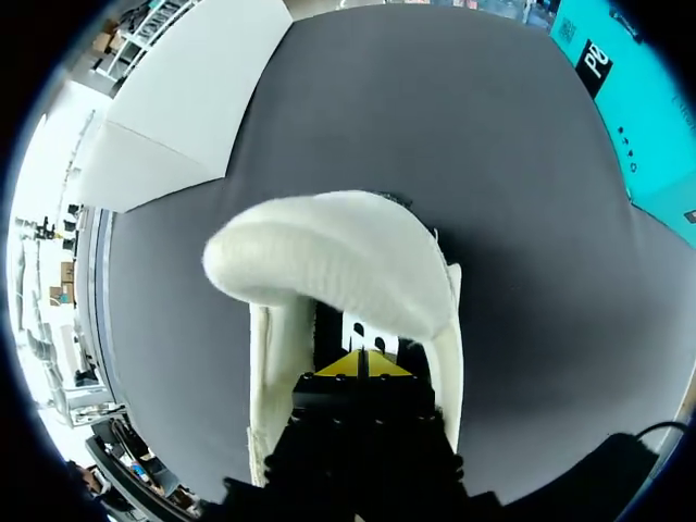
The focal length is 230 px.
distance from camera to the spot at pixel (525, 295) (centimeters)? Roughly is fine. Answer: ~12cm
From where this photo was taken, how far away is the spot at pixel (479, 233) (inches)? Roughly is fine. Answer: ~5in
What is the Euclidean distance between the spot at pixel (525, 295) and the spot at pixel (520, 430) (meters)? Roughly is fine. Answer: ~0.11m
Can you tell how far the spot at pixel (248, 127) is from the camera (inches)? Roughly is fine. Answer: ~7in
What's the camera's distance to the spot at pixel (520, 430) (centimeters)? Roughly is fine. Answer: ~12cm
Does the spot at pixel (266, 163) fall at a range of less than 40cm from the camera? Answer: yes
